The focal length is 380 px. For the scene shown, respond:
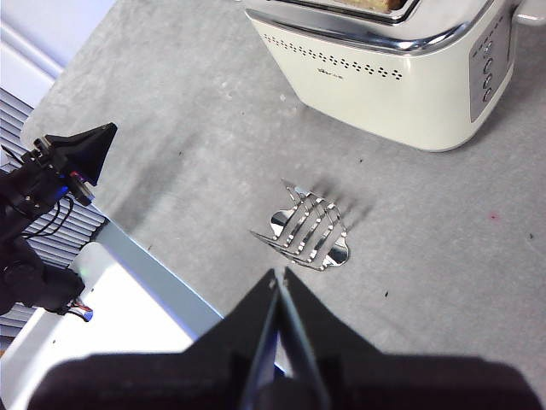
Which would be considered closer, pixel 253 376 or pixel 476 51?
pixel 253 376

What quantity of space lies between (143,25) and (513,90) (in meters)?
0.69

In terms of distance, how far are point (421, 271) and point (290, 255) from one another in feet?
0.49

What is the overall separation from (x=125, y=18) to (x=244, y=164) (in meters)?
0.53

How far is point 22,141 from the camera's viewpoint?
824 mm

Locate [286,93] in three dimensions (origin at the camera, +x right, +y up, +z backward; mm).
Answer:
(9, 162, -564)

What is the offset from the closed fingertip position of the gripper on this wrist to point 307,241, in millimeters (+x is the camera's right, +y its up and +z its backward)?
(32, -16, -338)

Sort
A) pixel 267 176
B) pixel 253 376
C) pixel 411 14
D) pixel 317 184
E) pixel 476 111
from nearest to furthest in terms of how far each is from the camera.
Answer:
1. pixel 253 376
2. pixel 411 14
3. pixel 476 111
4. pixel 317 184
5. pixel 267 176

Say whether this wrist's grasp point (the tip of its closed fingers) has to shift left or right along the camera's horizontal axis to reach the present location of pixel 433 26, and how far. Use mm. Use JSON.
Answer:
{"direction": "right", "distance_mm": 113}

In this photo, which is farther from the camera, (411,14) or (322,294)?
(322,294)

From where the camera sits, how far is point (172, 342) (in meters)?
0.49

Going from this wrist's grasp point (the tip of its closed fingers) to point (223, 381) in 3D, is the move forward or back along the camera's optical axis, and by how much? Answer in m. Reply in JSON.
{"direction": "back", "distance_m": 0.070}

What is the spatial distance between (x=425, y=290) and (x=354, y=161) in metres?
0.17

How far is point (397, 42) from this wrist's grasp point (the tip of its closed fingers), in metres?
0.25

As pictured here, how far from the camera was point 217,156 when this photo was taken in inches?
22.59

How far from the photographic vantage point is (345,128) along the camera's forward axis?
0.50 meters

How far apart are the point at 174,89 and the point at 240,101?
151 mm

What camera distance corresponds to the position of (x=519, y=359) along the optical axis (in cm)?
33.4

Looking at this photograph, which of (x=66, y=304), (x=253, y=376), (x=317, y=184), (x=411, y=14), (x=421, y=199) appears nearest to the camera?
(x=253, y=376)

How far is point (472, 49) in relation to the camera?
0.30 meters

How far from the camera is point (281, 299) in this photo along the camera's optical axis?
4.32 inches

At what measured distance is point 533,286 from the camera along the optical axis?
35.0 cm

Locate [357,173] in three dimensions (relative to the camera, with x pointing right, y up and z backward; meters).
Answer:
(0.094, 0.036, -0.467)

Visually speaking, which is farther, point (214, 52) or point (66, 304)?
point (214, 52)

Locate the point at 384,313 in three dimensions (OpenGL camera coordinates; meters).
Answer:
(0.107, -0.113, -0.395)

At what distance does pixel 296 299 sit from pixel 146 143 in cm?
60.8

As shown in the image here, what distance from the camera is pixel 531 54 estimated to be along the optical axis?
0.43m
